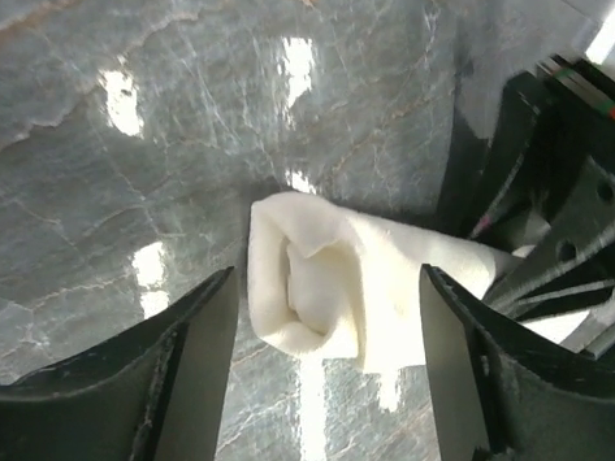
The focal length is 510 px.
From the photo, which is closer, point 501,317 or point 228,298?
point 501,317

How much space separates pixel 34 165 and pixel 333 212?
9.2cm

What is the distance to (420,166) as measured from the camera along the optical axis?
9.14 inches

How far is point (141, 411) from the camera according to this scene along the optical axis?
0.08 m

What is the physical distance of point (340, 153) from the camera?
0.20 metres

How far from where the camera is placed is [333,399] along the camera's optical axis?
0.25 metres

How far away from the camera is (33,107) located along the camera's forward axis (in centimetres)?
13.2

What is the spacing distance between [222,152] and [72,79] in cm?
5.0

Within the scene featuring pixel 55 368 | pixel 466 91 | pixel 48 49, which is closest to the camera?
pixel 55 368

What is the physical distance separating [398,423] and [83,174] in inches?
8.86

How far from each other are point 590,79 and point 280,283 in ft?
0.46

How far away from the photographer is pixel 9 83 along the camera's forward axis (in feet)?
0.42

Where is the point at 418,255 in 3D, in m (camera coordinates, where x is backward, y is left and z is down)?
(-0.198, -0.043, 0.010)

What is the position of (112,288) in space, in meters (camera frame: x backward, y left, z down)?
(-0.160, 0.060, 0.018)

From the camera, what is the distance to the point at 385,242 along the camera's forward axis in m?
0.19

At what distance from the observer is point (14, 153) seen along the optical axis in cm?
13.3

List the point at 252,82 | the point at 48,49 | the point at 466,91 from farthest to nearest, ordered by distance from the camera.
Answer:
the point at 466,91 → the point at 252,82 → the point at 48,49

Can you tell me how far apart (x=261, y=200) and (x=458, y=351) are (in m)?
0.10

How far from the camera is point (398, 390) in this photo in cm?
28.0

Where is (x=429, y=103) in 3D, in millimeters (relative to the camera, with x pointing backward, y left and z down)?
(-222, -54, -57)

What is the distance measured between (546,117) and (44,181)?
175 millimetres

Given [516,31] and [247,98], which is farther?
[516,31]

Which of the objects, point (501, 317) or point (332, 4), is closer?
point (501, 317)
